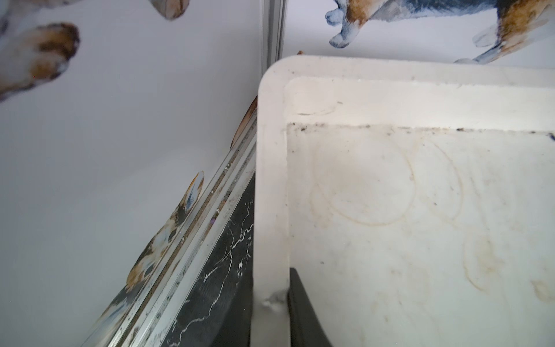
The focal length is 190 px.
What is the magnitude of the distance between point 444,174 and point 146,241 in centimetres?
34.9

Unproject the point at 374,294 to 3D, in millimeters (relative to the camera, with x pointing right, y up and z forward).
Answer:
(53, -60, 100)

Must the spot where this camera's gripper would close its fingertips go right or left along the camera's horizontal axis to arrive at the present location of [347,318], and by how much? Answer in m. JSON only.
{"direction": "right", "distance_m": 0.038}

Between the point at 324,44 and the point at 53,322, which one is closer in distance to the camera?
the point at 53,322

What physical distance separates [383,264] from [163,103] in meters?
0.231

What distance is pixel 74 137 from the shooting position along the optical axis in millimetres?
143

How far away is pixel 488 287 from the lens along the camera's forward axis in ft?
0.340

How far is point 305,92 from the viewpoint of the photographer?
0.114m

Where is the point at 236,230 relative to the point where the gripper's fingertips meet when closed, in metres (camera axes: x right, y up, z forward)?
(-0.062, -0.049, 0.243)

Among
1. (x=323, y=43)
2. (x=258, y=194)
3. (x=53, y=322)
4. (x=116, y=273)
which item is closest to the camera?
(x=258, y=194)

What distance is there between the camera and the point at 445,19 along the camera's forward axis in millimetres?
256

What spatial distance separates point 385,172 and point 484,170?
0.221 feet

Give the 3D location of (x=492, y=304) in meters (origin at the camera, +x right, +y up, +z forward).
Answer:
(0.116, -0.066, 0.101)

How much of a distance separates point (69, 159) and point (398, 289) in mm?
233

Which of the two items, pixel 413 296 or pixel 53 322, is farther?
pixel 53 322

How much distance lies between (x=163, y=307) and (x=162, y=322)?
0.020 metres

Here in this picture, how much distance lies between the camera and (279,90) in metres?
0.104

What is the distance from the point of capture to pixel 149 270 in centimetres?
33.0

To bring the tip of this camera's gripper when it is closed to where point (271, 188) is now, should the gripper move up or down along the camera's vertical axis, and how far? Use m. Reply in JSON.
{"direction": "up", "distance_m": 0.042}

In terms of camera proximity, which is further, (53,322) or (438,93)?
(53,322)

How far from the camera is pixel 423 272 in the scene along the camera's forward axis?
0.341 feet

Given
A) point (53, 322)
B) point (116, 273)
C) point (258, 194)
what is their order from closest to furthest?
1. point (258, 194)
2. point (53, 322)
3. point (116, 273)

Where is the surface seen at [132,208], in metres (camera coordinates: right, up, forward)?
(-0.166, -0.044, 0.231)

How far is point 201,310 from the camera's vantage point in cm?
29.0

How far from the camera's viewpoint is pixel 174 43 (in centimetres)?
18.8

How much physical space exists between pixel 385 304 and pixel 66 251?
25.8 centimetres

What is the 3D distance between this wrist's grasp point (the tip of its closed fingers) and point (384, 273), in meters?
0.061
